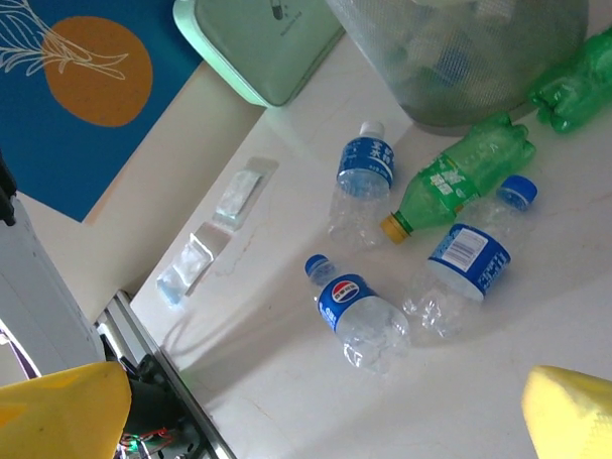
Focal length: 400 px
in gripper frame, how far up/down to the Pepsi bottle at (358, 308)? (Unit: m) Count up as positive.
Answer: -0.140
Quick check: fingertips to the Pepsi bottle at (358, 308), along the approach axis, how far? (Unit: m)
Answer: 0.221
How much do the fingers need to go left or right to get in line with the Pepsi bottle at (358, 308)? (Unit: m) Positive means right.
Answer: +0.030
